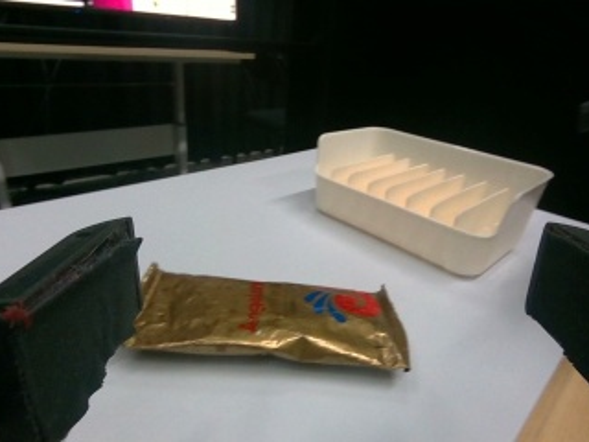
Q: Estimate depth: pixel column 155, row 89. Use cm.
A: 202.0
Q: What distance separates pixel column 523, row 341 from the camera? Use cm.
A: 30.7
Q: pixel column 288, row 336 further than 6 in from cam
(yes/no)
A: yes
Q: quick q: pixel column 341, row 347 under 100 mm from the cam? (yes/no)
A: no
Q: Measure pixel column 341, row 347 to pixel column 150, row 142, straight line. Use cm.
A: 172.8
